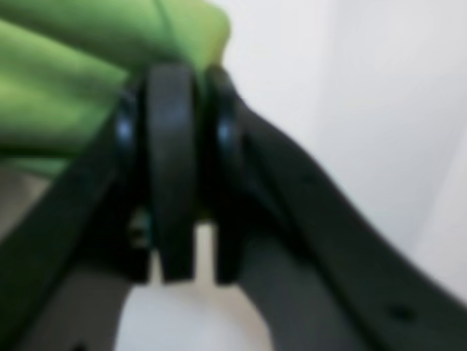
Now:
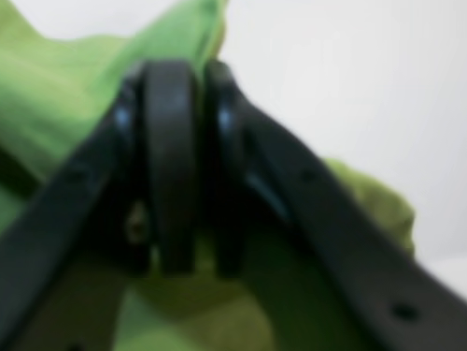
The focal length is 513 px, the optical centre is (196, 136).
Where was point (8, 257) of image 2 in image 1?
on the gripper
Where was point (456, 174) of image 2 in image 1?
out of view
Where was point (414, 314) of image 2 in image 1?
on the gripper
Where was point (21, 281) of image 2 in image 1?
on the gripper
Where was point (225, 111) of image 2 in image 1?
on the gripper
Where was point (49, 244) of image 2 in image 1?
on the gripper
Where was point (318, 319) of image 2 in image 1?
on the gripper
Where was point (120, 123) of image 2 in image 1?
on the gripper
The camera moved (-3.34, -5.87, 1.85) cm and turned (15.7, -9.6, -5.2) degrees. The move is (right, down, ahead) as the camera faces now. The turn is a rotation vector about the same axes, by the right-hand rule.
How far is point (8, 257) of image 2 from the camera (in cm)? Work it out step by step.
In image 1: it moves with the camera, so can't triangulate
Depth by eye ~ 6.8 cm
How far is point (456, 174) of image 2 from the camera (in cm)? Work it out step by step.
In image 1: out of view, so can't triangulate
Depth by eye ~ 22.8 cm
